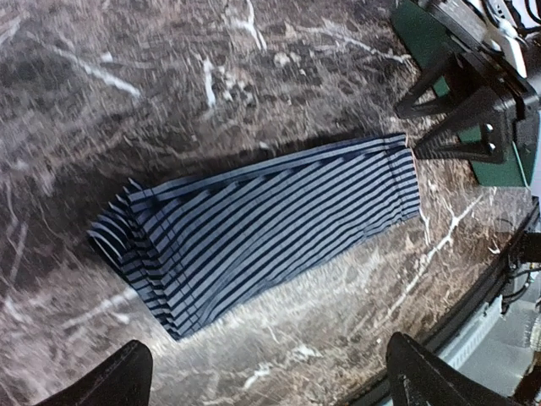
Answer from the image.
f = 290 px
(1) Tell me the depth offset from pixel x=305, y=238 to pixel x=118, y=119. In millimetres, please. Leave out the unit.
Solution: -32
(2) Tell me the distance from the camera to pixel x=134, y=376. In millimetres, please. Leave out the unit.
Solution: 78
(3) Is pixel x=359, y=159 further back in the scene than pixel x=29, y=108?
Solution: Yes.
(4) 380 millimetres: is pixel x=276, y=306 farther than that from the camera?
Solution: No.
